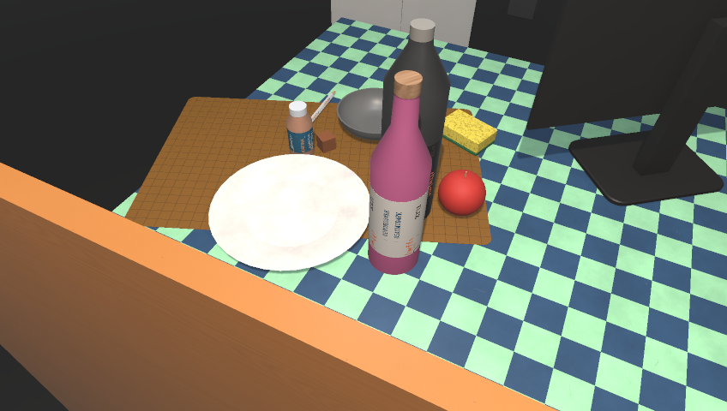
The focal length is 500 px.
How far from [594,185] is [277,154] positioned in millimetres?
560

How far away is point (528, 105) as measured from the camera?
1022 millimetres

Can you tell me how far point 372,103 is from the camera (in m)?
0.993

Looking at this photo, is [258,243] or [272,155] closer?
[258,243]

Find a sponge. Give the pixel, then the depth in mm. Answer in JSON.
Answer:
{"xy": [468, 132], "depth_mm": 906}

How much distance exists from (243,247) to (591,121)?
57.1cm

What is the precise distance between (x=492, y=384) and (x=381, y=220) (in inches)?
17.42

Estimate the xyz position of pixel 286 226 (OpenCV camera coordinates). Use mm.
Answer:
(-120, 33, 776)

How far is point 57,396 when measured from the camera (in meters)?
0.808

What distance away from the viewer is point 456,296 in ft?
2.278

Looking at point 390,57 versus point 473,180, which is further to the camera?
point 390,57

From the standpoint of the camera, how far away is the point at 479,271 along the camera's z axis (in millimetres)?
725

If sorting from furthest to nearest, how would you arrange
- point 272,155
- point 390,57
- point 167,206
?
point 390,57
point 272,155
point 167,206

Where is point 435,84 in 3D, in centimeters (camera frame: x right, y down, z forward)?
(9.0, -15.1, 62.0)

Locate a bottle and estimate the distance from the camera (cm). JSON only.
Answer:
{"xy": [399, 182], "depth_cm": 58.8}

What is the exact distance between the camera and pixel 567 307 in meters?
0.684

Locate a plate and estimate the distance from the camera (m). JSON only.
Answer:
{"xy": [289, 212], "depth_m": 0.797}

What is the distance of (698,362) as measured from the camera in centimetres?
62.9

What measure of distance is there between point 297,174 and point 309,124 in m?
0.087

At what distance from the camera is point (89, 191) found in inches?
68.73
